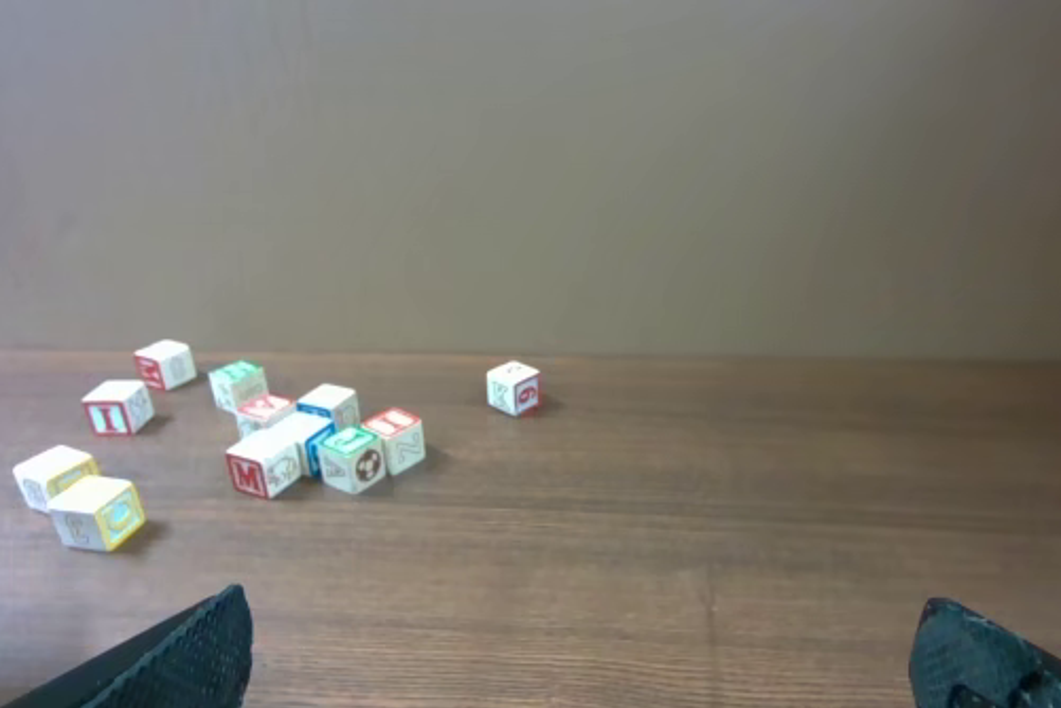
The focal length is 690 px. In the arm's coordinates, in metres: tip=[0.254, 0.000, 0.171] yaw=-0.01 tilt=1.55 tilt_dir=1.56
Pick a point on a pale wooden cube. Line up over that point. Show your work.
Pale wooden cube: pixel (49, 473)
Where the gripper would land: below the image
Offset right in the image ≈ -0.318 m
Offset up in the image ≈ 0.266 m
Image right, in the arm's axes = (cos(yaw), sin(yaw)) = (cos(-0.01), sin(-0.01)) = (1.000, -0.010)
Image up, in the arm's axes = (-sin(yaw), cos(yaw)) = (0.010, 1.000)
Move = offset right · image right + offset up · image up = -0.318 · (1.000, -0.010) + 0.266 · (0.010, 1.000) = (-0.315, 0.269) m
Goal = tip + move = (0.254, 0.000) + (-0.315, 0.269) = (-0.061, 0.269) m
Length of the move = √((-0.315)² + 0.269²) = 0.414 m
Lined up to begin with (within 0.02 m)? 0.414 ≥ 0.02, so no
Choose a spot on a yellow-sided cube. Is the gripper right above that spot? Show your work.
Yellow-sided cube: pixel (96, 507)
Where the gripper would land: below the image
Offset right in the image ≈ -0.268 m
Offset up in the image ≈ 0.234 m
Image right, in the arm's axes = (cos(yaw), sin(yaw)) = (cos(-0.01), sin(-0.01)) = (1.000, -0.010)
Image up, in the arm's axes = (-sin(yaw), cos(yaw)) = (0.010, 1.000)
Move = offset right · image right + offset up · image up = -0.268 · (1.000, -0.010) + 0.234 · (0.010, 1.000) = (-0.266, 0.237) m
Goal = tip + move = (0.254, 0.000) + (-0.266, 0.237) = (-0.012, 0.237) m
Length of the move = √((-0.266)² + 0.237²) = 0.356 m
Lined up (within 0.02 m)? 0.356 ≥ 0.02, so no
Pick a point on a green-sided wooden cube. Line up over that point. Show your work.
Green-sided wooden cube: pixel (350, 448)
Where the gripper would land: below the image
Offset right in the image ≈ -0.146 m
Offset up in the image ≈ 0.296 m
Image right, in the arm's axes = (cos(yaw), sin(yaw)) = (cos(-0.01), sin(-0.01)) = (1.000, -0.010)
Image up, in the arm's axes = (-sin(yaw), cos(yaw)) = (0.010, 1.000)
Move = offset right · image right + offset up · image up = -0.146 · (1.000, -0.010) + 0.296 · (0.010, 1.000) = (-0.143, 0.297) m
Goal = tip + move = (0.254, 0.000) + (-0.143, 0.297) = (0.111, 0.297) m
Length of the move = √((-0.143)² + 0.297²) = 0.330 m
Lined up to begin with (within 0.02 m)? 0.330 ≥ 0.02, so no
